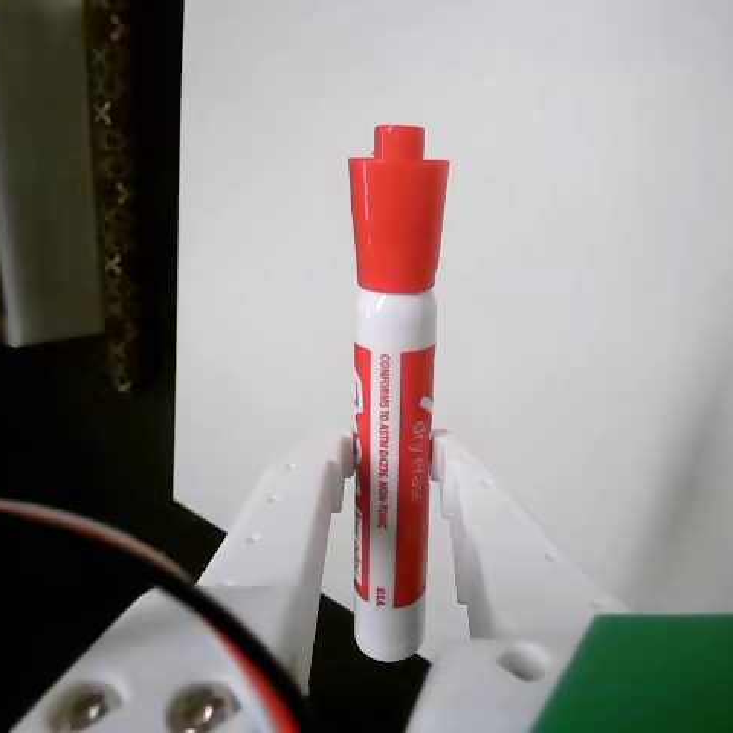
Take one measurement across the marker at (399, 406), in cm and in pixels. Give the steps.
Actual size ≈ 14.9 cm
Opposite edges: (399, 125), (399, 658)
Apparent size = 658 − 125 = 533 px
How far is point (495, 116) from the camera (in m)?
0.274
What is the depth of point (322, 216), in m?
0.342
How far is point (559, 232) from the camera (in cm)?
27.2
